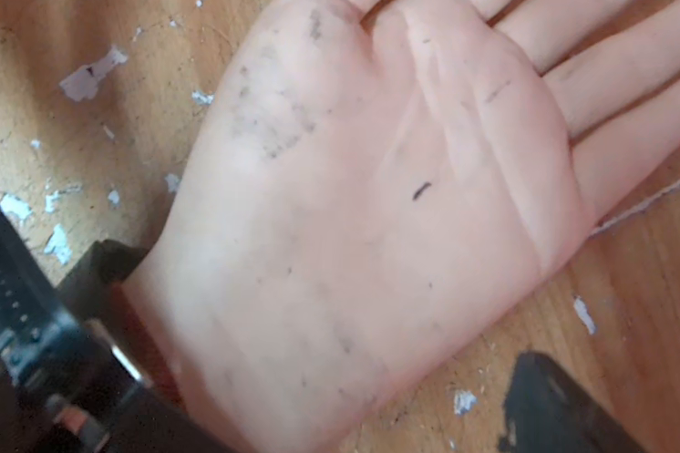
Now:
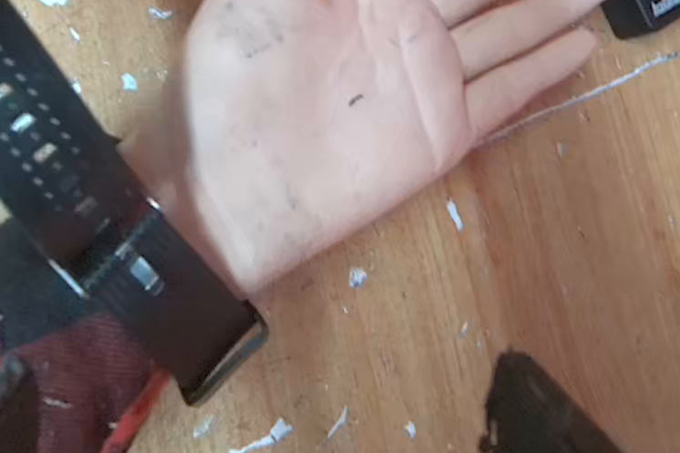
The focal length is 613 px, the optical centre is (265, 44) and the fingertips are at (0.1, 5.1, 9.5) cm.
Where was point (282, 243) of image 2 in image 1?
[335, 401]
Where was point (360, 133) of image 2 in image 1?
[431, 235]
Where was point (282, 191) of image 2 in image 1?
[330, 331]
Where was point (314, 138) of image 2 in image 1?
[368, 251]
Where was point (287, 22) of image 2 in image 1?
[319, 104]
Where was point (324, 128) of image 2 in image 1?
[381, 235]
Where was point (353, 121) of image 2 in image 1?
[420, 221]
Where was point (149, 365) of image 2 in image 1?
out of view
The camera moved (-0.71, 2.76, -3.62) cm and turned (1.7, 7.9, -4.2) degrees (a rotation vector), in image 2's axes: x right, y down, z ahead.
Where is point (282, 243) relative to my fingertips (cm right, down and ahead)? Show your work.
In image 1: (335, 401)
Lens distortion: small
With the camera's turn undone = (335, 401) rotated by (-1.7, -7.9, 4.2) degrees = (223, 426)
Parallax in y = 426 - 243 = 183 px
Pixels from centre = 426 - 44 = 382 px
Depth = (focal length · move down - pixels from centre · move ahead) / parallax = (613 · 2.76 - 382 · (-3.62)) / 183 = (1691.88 - (-1382.84)) / 183 = 3074.72 / 183 = 16.8 cm
Right of the camera ≈ 0.5 cm
Down from the camera ≈ 5.1 cm
Offset = (right, down, depth) - fingertips = (0.5, 5.1, 16.8) - (0.1, 5.1, 9.5) = (0.4, 0.0, 7.3) cm
If I closed now, would that point be between the fingertips? no
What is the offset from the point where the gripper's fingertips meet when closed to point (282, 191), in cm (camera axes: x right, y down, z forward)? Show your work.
In image 1: (330, 331)
Lens distortion: small
With the camera's turn undone = (330, 331) rotated by (-1.7, -7.9, 4.2) degrees = (224, 354)
Parallax in y = 354 - 191 = 163 px
Pixels from centre = 354 - 44 = 310 px
Depth = (focal length · move down - pixels from centre · move ahead) / parallax = (613 · 2.76 - 310 · (-3.62)) / 163 = (1691.88 - (-1122.2)) / 163 = 2814.08 / 163 = 17.3 cm
Right of the camera ≈ 0.5 cm
Down from the camera ≈ 3.9 cm
Offset = (right, down, depth) - fingertips = (0.5, 3.9, 17.3) - (0.1, 5.1, 9.5) = (0.4, -1.2, 7.8) cm
If I closed now, would that point be between the fingertips? no
